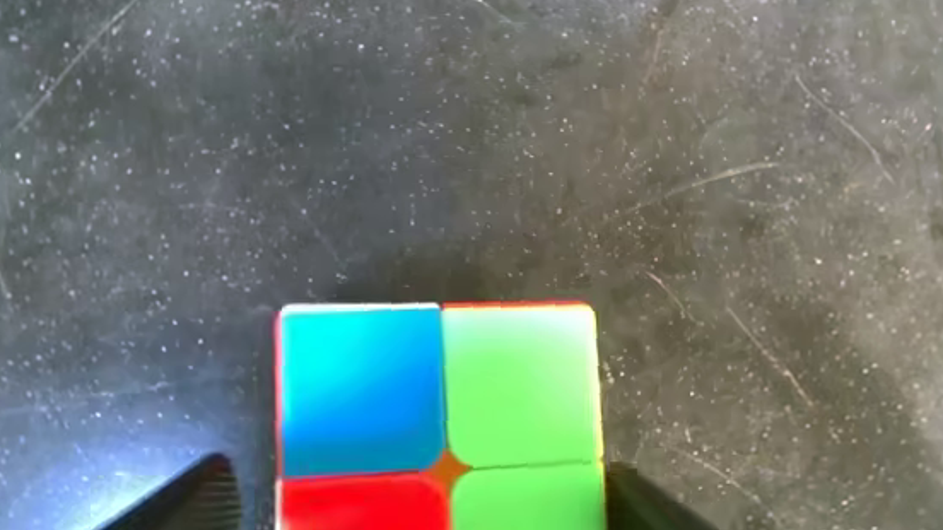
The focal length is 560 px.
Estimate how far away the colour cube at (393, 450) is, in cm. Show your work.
Physical size ≈ 4.7 cm
Endpoints: (279, 450), (600, 450)
Apparent size = 600 - 279 = 321 px
Distance from the camera = focal length * physical size / apparent size = 560 * 4.7 / 321 = 8.2 cm
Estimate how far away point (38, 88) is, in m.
0.131
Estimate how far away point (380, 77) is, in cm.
14.1
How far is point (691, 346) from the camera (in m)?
0.141
